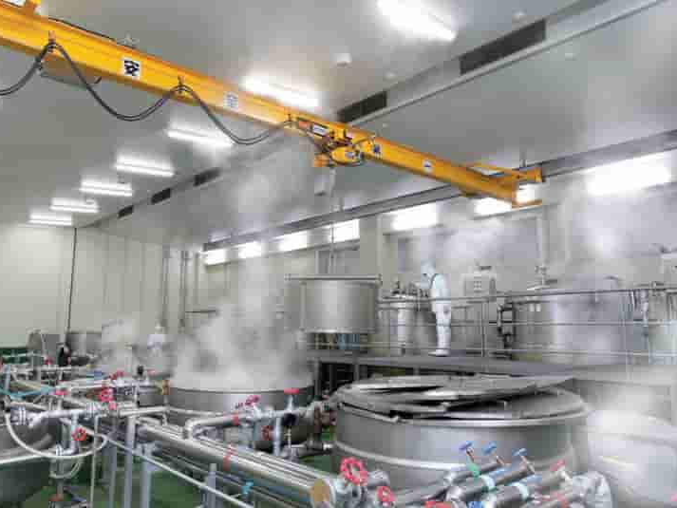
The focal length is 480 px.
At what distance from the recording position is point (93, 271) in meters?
11.7

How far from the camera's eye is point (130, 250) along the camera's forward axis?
12.2 metres

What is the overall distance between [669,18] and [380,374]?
4011mm

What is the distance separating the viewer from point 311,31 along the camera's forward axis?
13.0 feet

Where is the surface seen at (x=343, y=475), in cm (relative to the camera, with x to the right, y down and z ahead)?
(1, 55, 119)

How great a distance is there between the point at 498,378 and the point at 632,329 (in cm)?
389

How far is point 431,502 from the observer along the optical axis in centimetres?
115

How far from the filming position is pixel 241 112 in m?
4.14

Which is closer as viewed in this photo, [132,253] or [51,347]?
[51,347]

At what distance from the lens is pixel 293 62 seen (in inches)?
173

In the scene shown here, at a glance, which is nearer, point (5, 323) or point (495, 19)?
point (495, 19)

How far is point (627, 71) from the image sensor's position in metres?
4.43

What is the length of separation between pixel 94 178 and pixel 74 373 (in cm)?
361

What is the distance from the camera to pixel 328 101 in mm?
5139

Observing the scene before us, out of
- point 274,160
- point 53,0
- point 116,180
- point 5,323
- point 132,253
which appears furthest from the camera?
point 132,253

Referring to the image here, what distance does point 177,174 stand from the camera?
7.60 metres

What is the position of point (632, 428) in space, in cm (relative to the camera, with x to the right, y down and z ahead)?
(139, 83, 231)

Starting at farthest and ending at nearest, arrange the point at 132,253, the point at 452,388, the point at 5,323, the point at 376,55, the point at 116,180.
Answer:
the point at 132,253, the point at 5,323, the point at 116,180, the point at 376,55, the point at 452,388

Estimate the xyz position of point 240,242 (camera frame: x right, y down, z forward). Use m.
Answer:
(-2.38, -0.28, 11.64)

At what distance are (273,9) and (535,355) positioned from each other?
4.43 meters

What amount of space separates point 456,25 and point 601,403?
317 centimetres

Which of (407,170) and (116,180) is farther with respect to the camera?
(116,180)

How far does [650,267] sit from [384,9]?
5.03 m
